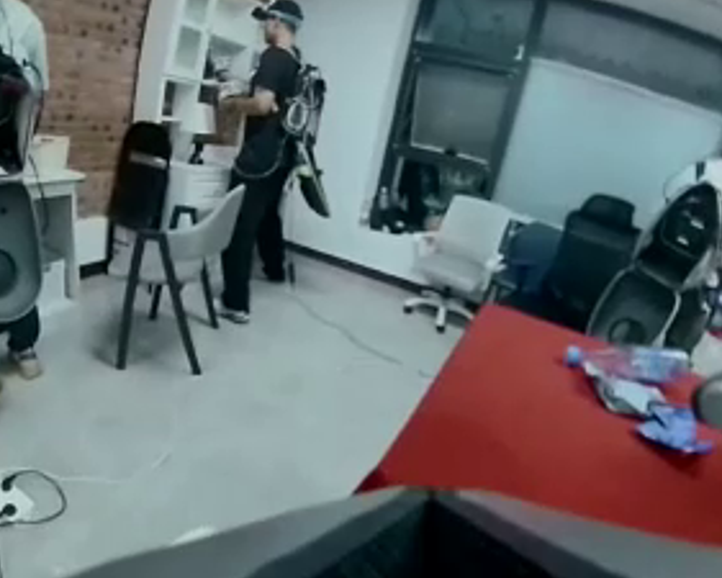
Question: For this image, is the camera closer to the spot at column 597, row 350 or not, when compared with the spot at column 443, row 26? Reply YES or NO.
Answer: YES.

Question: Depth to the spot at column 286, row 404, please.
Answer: Depth: 1.61 m.

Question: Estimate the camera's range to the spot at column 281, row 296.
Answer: It's 2.59 m away.

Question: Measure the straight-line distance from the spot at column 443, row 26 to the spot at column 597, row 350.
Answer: Around 3.16 m, point to point.

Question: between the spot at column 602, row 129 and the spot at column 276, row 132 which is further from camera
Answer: The spot at column 602, row 129 is the more distant one.

